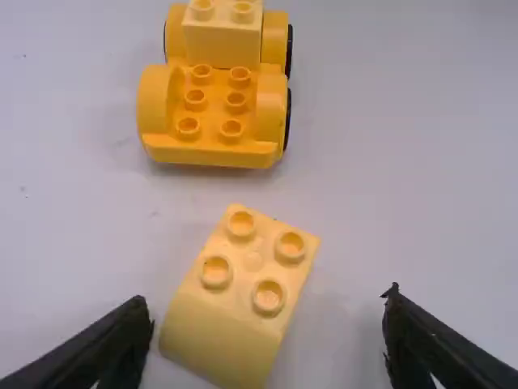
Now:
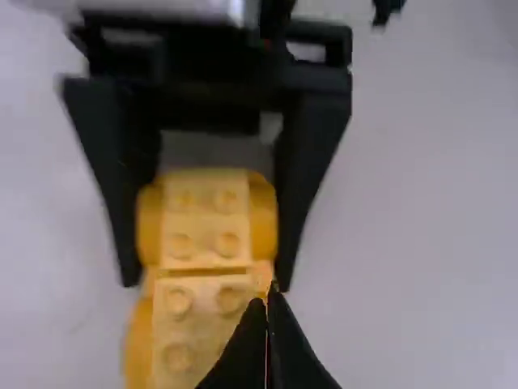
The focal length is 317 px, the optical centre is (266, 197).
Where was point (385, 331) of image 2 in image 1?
[419, 153]
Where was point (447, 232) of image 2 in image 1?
[469, 88]
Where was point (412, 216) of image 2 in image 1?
[433, 77]
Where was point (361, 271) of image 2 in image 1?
[389, 111]
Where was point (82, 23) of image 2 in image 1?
moved
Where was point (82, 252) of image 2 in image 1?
[119, 90]
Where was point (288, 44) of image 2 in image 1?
out of view
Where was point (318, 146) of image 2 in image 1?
moved
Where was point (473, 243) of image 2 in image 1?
[495, 96]
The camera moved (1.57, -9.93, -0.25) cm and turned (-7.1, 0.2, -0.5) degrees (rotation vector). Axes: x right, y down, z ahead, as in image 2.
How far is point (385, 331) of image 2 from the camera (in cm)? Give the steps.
In image 1: (419, 153)
Lens distortion: small
Without the rotation = (419, 153) rotated by (7.1, -0.2, 0.5) degrees = (422, 114)
Parallax in y = 114 − 331 = -217 px
Pixels from centre = 114 − 197 = -83 px
Depth = (focal length × move down − pixels from centre × move ahead) ÷ parallax = (317 × (-9.93) − (-83) × (-0.25)) ÷ (-217) = (-3147.81 − 20.75) ÷ (-217) = -3168.56 ÷ (-217) = 14.6 cm
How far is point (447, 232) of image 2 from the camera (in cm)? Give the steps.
In image 1: (469, 88)
Lens distortion: small
Without the rotation = (469, 88) rotated by (7.1, -0.2, 0.5) degrees = (479, 44)
Parallax in y = 44 − 232 = -188 px
Pixels from centre = 44 − 197 = -153 px
Depth = (focal length × move down − pixels from centre × move ahead) ÷ parallax = (317 × (-9.93) − (-153) × (-0.25)) ÷ (-188) = (-3147.81 − 38.25) ÷ (-188) = -3186.06 ÷ (-188) = 16.9 cm
